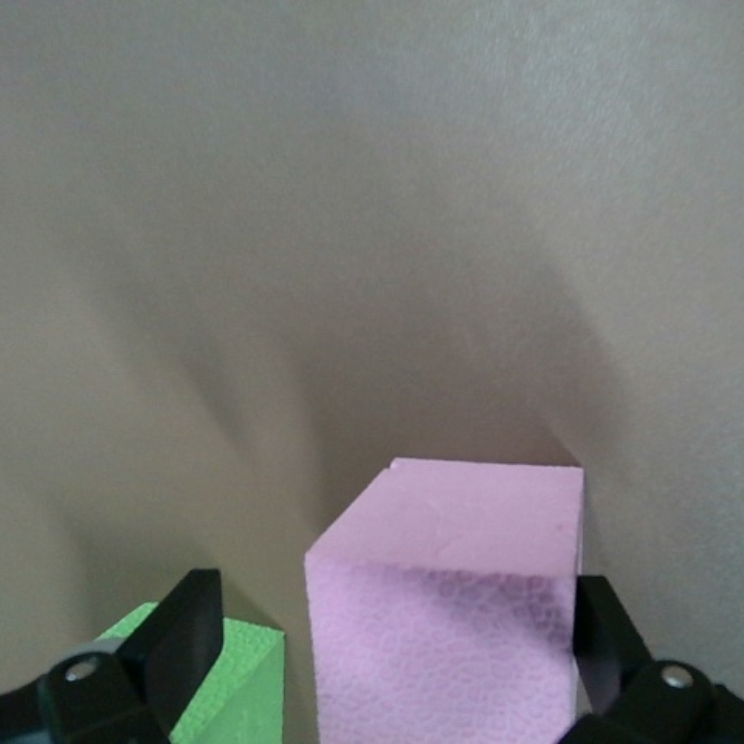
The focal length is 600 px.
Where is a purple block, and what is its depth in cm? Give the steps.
Location: (440, 580)
Endpoints: (309, 601), (572, 601)
Size in the image = 572 - 309 = 263 px
Real size ≈ 5.9 cm
Distance = focal length × real size / size in the image = 600 × 5.9 / 263 = 13.5 cm
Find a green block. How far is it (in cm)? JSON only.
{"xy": [237, 704], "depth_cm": 19.6}
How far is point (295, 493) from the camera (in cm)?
20.8
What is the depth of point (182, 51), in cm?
18.7
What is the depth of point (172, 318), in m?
0.206
